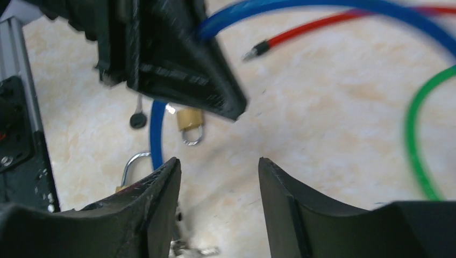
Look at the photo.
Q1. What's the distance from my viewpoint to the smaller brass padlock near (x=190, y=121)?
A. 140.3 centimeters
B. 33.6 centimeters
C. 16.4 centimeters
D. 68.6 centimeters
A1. B

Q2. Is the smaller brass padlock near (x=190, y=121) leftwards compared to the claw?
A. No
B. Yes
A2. B

